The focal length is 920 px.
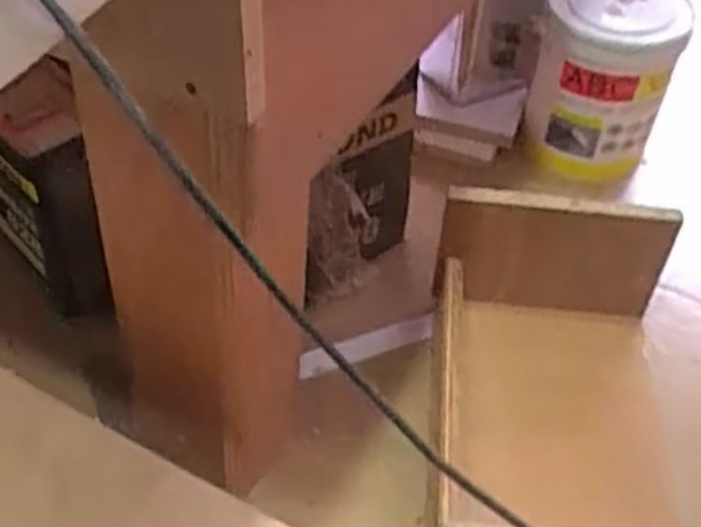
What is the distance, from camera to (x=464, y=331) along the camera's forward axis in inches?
39.53

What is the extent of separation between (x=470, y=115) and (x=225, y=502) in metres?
0.876

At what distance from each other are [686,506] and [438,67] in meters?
0.697

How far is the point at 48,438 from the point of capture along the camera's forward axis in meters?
0.750

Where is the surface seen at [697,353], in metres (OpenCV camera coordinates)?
(0.389, 0.101, 1.059)

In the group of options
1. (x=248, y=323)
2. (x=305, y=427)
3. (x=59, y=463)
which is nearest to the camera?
(x=59, y=463)

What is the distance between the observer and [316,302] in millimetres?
1070

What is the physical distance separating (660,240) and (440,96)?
0.519m

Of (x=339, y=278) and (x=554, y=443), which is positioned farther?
(x=339, y=278)

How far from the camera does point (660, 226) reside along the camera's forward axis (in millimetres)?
975

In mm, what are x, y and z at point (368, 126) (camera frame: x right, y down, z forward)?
(20, -154, 1034)

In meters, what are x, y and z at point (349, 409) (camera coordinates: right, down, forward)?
(-0.001, 0.155, 0.975)

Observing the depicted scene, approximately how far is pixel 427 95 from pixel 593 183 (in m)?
0.280

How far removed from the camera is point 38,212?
0.957 meters

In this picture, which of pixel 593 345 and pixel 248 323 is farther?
pixel 593 345

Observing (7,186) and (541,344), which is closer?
(7,186)

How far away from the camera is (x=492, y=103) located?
55.57 inches

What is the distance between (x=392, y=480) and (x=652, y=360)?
13.93 inches

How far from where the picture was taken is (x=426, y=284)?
1.183m

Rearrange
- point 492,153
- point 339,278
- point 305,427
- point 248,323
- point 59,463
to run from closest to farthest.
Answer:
point 59,463 < point 248,323 < point 305,427 < point 339,278 < point 492,153

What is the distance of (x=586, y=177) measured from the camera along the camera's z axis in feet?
4.283

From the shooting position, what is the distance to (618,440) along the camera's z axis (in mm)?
988

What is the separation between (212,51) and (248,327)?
0.370m
